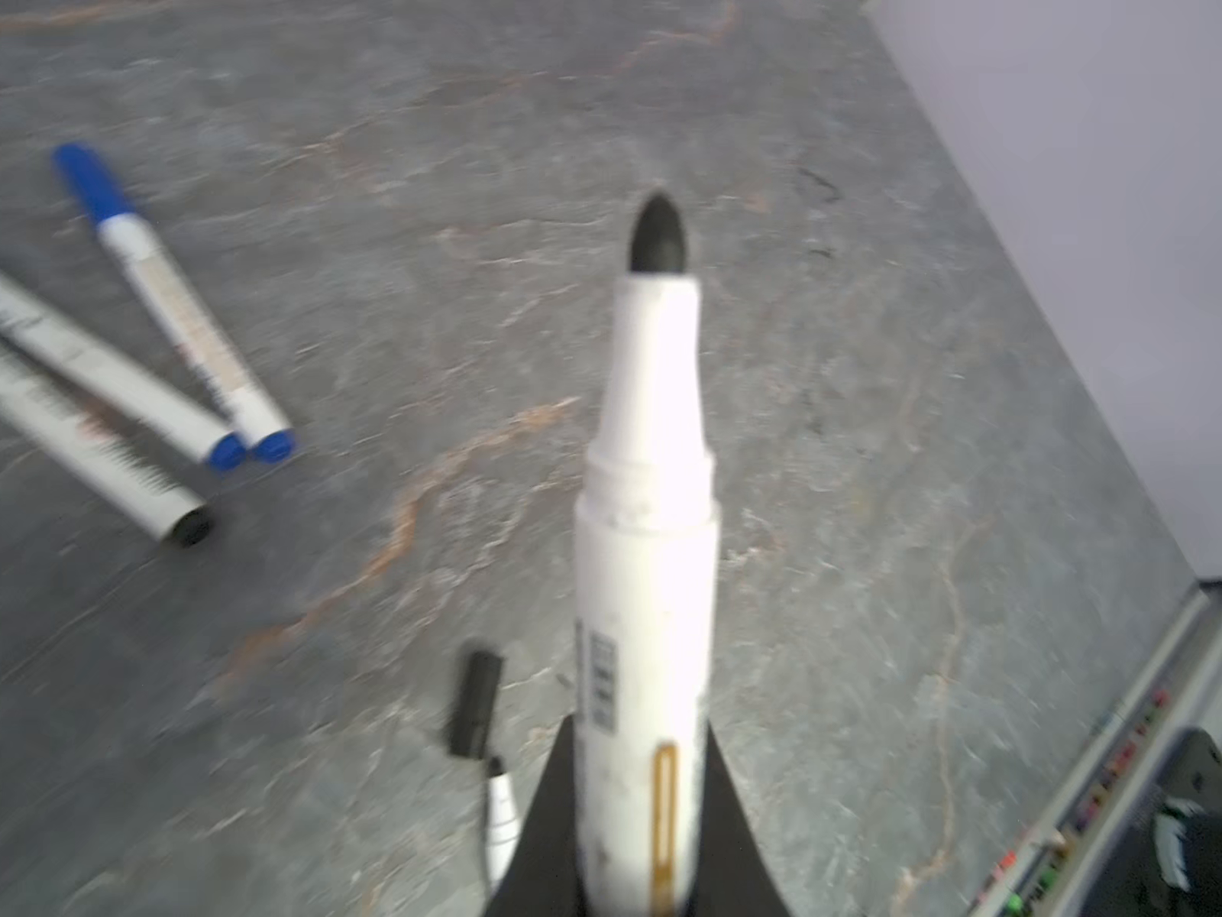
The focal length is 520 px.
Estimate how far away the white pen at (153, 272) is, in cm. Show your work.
Real span ≈ 14.1 cm
Endpoints: (64, 145), (283, 458)
Span in the image = √((283 - 64)² + (458 - 145)²) = 382 px
Distance = focal length × real span / span in the image = 520 × 14.1 / 382 = 19.2 cm
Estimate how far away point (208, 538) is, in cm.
18.7
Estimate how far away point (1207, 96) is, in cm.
42.8
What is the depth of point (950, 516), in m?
0.348
